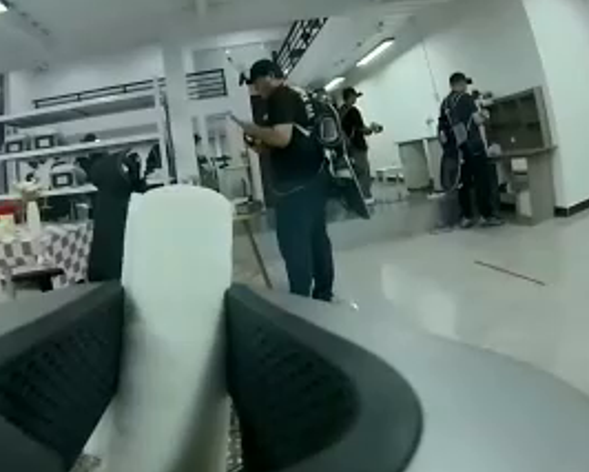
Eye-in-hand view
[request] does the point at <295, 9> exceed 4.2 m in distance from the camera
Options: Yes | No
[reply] No
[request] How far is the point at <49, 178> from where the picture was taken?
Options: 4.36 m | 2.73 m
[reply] 2.73 m
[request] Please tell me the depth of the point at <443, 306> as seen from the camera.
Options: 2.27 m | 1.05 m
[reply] 2.27 m
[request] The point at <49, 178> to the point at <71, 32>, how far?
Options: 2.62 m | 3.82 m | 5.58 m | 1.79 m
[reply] 1.79 m
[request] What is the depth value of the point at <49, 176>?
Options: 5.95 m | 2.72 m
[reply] 2.72 m
